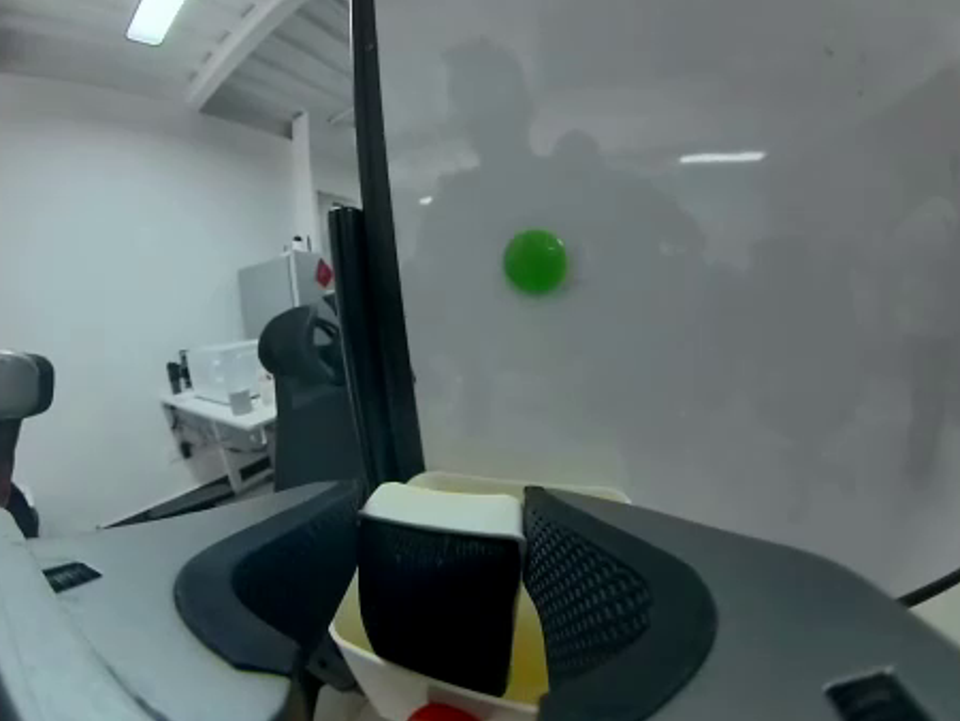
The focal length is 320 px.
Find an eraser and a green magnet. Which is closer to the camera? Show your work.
Eraser: at (442, 600), depth ≈ 7.8 cm
Green magnet: at (536, 263), depth ≈ 15.9 cm
Compare the depths: 7.8 < 15.9
Closer to the camera: eraser
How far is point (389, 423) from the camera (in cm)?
21.4
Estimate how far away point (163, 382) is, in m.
1.595
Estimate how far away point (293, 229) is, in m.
2.523
